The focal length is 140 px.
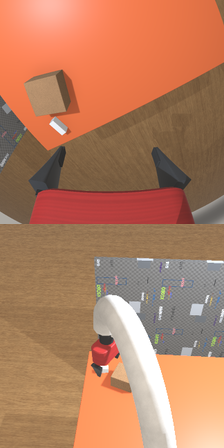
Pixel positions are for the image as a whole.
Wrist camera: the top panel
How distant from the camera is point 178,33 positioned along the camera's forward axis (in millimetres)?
279

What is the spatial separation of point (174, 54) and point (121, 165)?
1445 millimetres

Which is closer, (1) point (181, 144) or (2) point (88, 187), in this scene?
(1) point (181, 144)

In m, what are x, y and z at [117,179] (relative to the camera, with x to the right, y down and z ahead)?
(0.080, 0.848, 1.671)

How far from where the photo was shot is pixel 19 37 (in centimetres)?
25.2

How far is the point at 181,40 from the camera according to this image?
0.287 metres

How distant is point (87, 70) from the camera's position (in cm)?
31.0

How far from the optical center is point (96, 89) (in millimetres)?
334

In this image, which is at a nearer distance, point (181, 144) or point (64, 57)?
point (64, 57)

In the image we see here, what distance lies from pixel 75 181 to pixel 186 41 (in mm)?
1847

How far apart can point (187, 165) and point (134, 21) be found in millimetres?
1967

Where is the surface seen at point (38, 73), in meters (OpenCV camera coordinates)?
(-0.172, -0.092, 0.301)

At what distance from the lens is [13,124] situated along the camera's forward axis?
706mm

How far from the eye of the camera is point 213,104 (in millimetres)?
1245

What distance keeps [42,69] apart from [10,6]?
18.7cm

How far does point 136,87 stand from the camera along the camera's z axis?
339 mm
